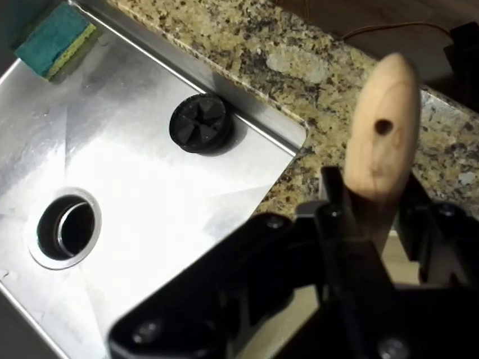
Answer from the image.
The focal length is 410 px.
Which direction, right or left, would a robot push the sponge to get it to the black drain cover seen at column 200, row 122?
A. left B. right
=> B.
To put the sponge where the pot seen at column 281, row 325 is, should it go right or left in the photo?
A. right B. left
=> A.
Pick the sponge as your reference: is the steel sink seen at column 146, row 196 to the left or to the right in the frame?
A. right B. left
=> A.
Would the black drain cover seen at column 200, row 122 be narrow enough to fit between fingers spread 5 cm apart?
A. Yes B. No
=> B.
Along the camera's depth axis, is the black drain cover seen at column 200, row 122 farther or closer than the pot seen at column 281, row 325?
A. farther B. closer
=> A.
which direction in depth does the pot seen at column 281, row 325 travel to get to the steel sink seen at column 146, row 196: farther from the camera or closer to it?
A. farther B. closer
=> A.
